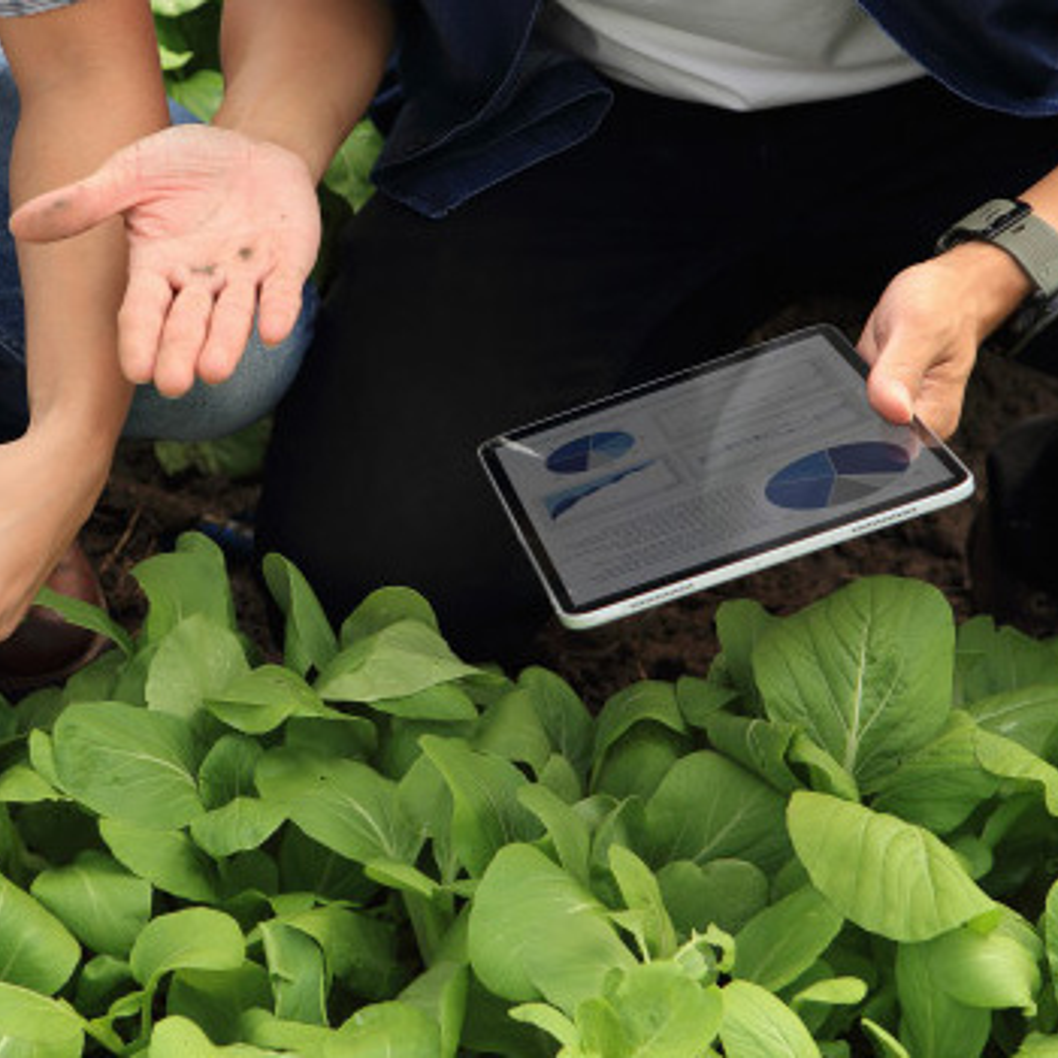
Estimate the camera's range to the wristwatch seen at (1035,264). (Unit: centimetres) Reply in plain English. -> The camera sees the wristwatch seen at (1035,264) at a depth of 156.5 cm.
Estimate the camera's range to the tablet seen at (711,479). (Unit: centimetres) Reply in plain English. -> The camera sees the tablet seen at (711,479) at a depth of 157.1 cm.
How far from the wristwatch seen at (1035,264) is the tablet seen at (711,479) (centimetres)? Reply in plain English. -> The 3D distance between the tablet seen at (711,479) and the wristwatch seen at (1035,264) comes to 20.7 cm.
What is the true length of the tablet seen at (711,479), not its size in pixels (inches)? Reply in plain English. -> The longest measurement of the tablet seen at (711,479) is around 8.9 in.
